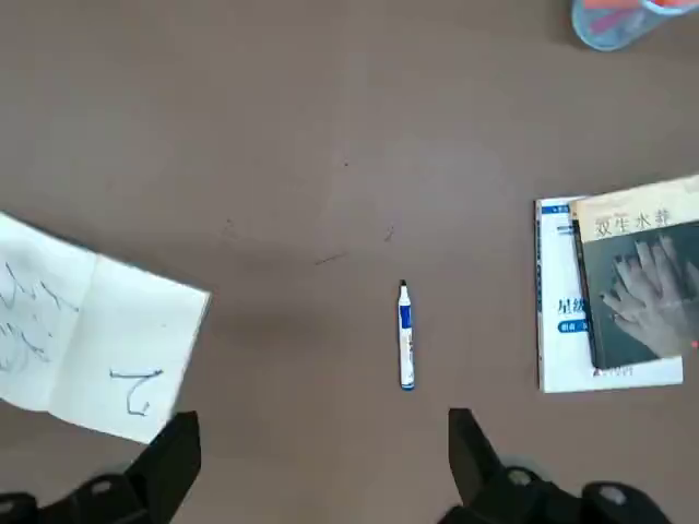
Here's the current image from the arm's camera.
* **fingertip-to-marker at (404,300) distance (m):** 0.362
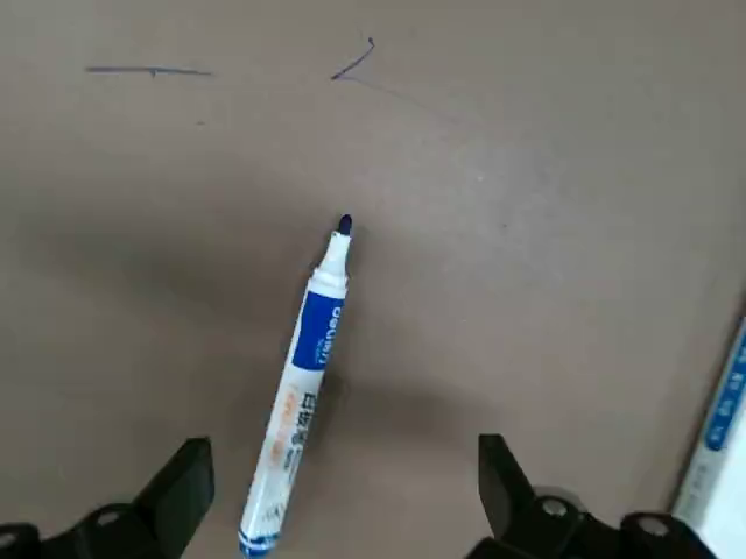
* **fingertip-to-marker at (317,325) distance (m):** 0.041
